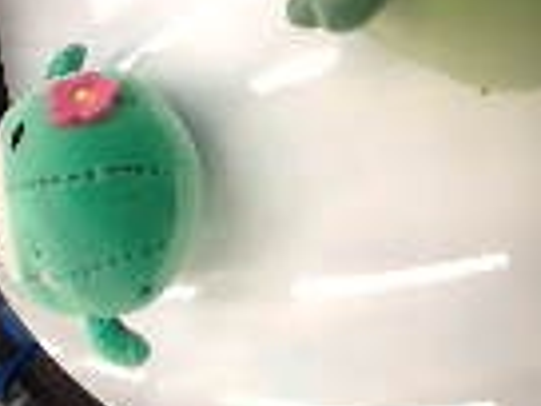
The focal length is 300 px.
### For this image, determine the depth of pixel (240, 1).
122 mm.

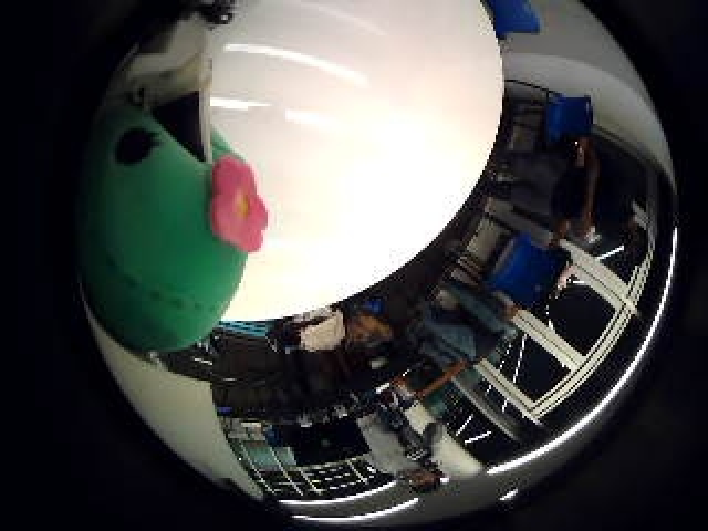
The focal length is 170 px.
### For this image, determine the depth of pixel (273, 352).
1246 mm.

